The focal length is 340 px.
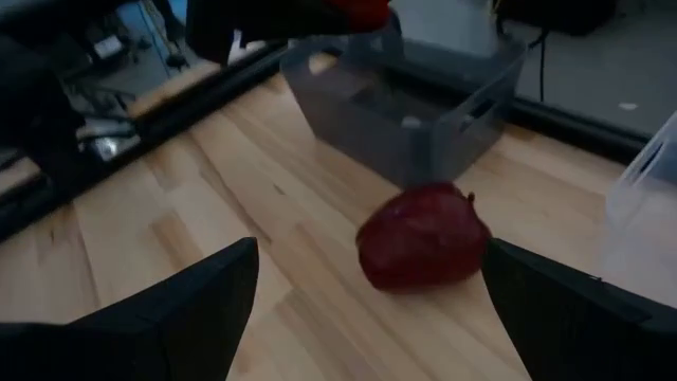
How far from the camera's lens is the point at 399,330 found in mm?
225

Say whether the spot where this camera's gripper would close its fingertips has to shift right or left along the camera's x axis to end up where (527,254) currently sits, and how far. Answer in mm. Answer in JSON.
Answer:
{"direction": "right", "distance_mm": 40}

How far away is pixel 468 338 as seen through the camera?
21.3 cm

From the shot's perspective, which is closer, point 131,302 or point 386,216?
point 131,302

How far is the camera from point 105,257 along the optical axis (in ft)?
1.09

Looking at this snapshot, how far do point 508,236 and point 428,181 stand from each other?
73 mm

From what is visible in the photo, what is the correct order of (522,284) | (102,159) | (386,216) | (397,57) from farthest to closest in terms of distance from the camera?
(102,159) → (397,57) → (386,216) → (522,284)

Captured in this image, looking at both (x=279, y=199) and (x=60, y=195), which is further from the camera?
(x=60, y=195)

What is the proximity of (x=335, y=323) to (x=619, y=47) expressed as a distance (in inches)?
89.61

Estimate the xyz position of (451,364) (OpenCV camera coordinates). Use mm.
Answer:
(67, 103, 205)

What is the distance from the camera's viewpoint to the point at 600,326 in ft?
0.21

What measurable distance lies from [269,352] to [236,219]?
135 millimetres

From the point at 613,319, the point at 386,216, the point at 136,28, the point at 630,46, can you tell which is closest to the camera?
the point at 613,319

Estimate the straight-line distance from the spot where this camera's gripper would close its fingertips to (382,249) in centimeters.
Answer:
10.6

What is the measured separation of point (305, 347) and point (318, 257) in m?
0.07

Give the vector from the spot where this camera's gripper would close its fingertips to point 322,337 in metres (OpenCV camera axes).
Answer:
(-0.023, 0.080, 0.124)

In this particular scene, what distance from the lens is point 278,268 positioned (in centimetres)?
28.0

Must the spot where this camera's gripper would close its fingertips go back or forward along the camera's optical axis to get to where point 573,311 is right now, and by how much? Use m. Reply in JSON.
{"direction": "back", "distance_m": 0.039}

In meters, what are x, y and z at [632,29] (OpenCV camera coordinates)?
(1.579, -0.885, 1.843)

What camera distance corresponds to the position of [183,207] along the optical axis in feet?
1.17

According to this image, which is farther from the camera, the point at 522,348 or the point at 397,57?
the point at 397,57

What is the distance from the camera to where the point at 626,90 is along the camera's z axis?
5.070ft

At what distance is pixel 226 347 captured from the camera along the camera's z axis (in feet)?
0.27

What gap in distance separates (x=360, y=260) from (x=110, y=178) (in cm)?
36.6

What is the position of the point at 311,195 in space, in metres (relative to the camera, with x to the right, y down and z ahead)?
(-0.027, 0.002, 0.325)

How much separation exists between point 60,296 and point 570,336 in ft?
1.29

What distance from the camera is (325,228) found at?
0.30 metres
